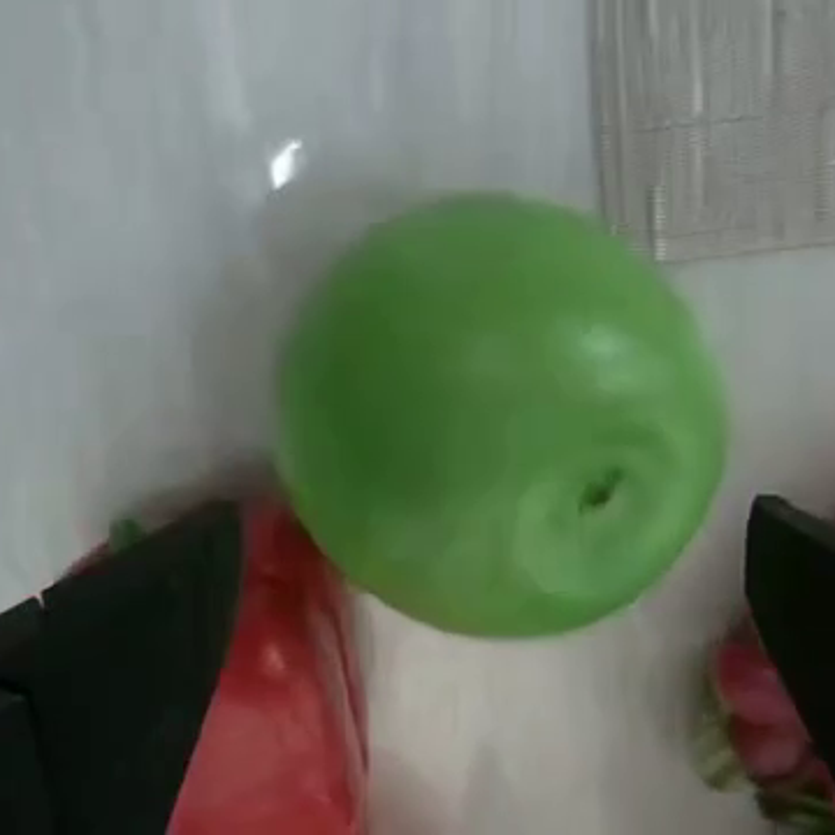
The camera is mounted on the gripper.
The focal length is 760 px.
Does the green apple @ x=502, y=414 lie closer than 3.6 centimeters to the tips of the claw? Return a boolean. true
